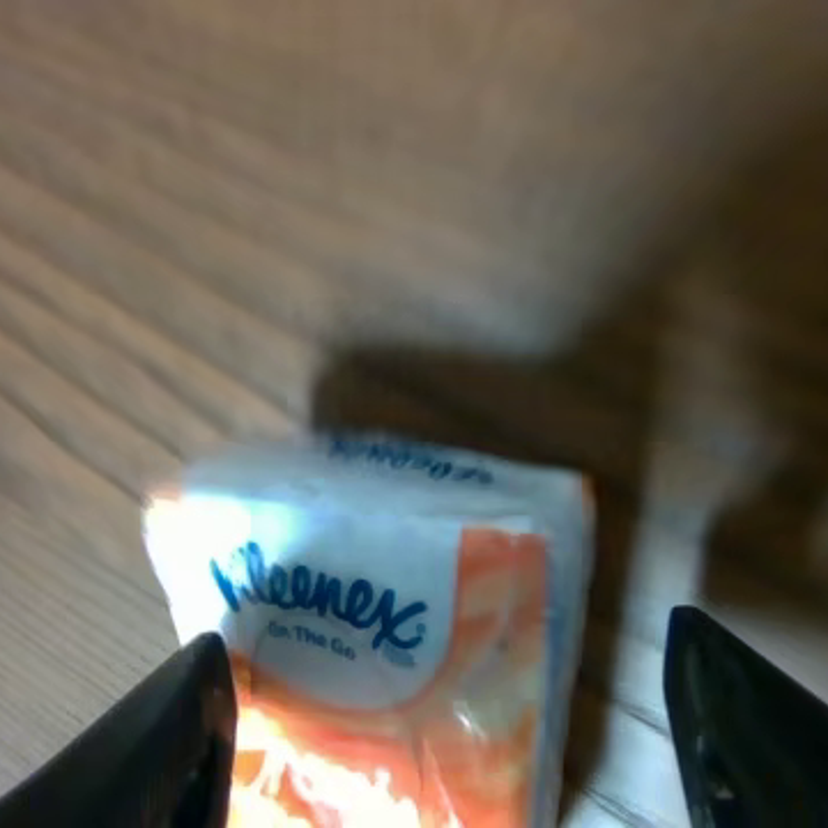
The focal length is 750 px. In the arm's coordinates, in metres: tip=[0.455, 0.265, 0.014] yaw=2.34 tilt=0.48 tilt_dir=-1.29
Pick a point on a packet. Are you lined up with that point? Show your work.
Packet: at (376, 555)
Where the gripper would land: (425, 685)
Offset right in the image: about -0.004 m
Offset up in the image: about 0.019 m
Image right, in the arm's axes = (cos(yaw), sin(yaw)) = (cos(2.34), sin(2.34)) = (-0.696, 0.718)
Image up, in the arm's axes = (-sin(yaw), cos(yaw)) = (-0.718, -0.696)
Move = offset right * image right + offset up * image up = -0.004 * (-0.696, 0.718) + 0.019 * (-0.718, -0.696) = (-0.011, -0.016) m
Goal = tip + move = (0.455, 0.265) + (-0.011, -0.016) = (0.444, 0.249) m
Distance to move = sqrt((-0.011)^2 + (-0.016)^2) = 0.019 m
Lined up (within 0.02 m)? 0.019 < 0.02, so yes
